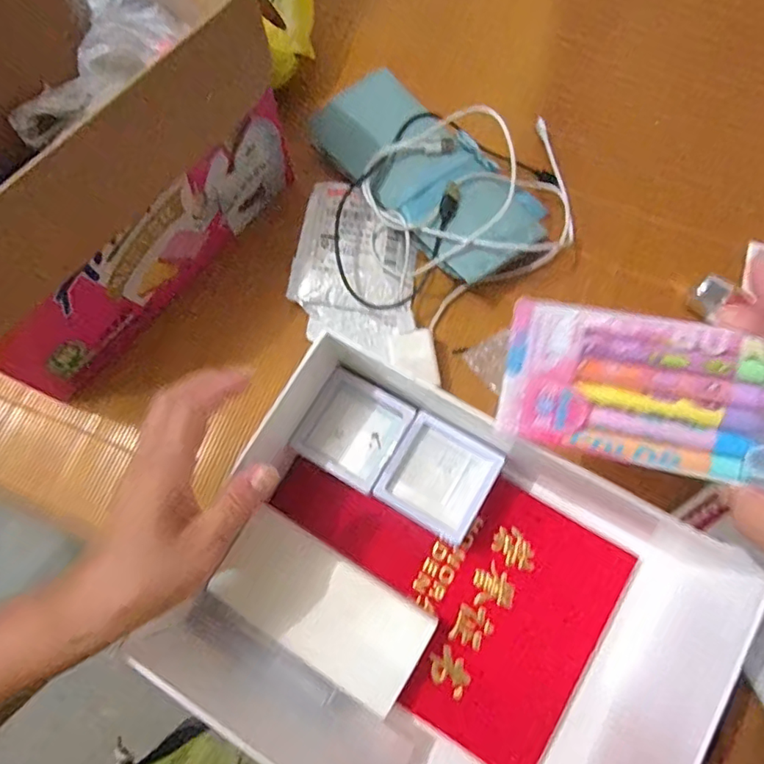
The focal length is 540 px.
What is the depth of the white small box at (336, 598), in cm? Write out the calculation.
Edge pixels: (230, 550), (411, 674)
Actual size: about 15.5 cm
Apparent size = sqrt((411 - 230)^2 + (674 - 550)^2) = 219 px
Distance from the camera = focal length * actual size / apparent size = 540 * 15.5 / 219 = 38.2 cm
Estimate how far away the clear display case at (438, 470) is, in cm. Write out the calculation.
Edge pixels: (394, 453), (482, 505)
Actual size: about 7.5 cm
Apparent size = sqrt((482 - 394)^2 + (505 - 453)^2) = 102 px
Distance from the camera = focal length * actual size / apparent size = 540 * 7.5 / 102 = 39.7 cm
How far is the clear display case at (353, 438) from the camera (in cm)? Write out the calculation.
Edge pixels: (377, 386), (327, 472)
Actual size: about 7.5 cm
Apparent size = sqrt((377 - 327)^2 + (472 - 386)^2) = 99 px
Distance from the camera = focal length * actual size / apparent size = 540 * 7.5 / 99 = 40.9 cm
